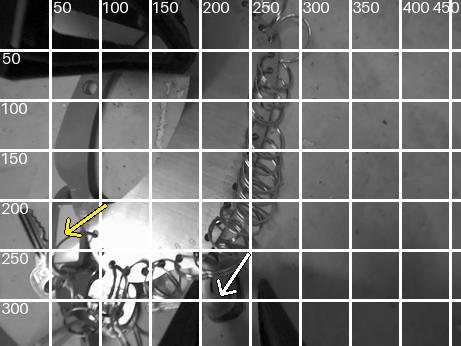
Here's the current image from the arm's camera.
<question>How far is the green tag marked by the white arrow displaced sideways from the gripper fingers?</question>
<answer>left: 0.002 m</answer>
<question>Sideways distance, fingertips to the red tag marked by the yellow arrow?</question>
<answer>left: 0.091 m</answer>
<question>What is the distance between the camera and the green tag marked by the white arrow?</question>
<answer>approx. 0.107 m</answer>
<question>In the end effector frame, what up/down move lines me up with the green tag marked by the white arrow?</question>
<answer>down: 0.013 m</answer>
